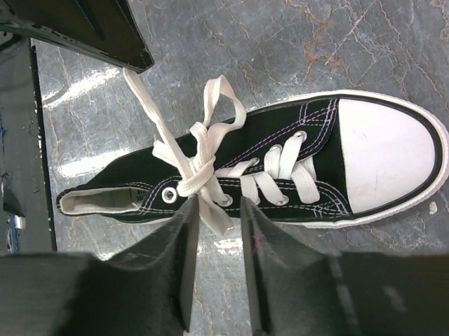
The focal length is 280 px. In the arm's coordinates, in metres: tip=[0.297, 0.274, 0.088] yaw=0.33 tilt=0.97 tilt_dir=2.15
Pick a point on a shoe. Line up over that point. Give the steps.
Shoe: pixel (344, 157)
Going straight down, the gripper lands at: (228, 204)
Offset right in the picture ≈ 0.065 m
Offset up in the picture ≈ 0.026 m
Picture right, in the arm's axes = (cos(yaw), sin(yaw)) = (cos(0.33), sin(0.33)) = (0.946, 0.324)
Picture up, in the arm's axes = (-sin(yaw), cos(yaw)) = (-0.324, 0.946)
Move = offset right · picture right + offset up · picture up = 0.065 · (0.946, 0.324) + 0.026 · (-0.324, 0.946) = (0.053, 0.046) m
Goal = tip + move = (0.297, 0.274) + (0.053, 0.046) = (0.350, 0.320) m
Length of the move = √(0.053² + 0.046²) = 0.070 m
Already lined up (within 0.02 m)? 0.070 ≥ 0.02, so no
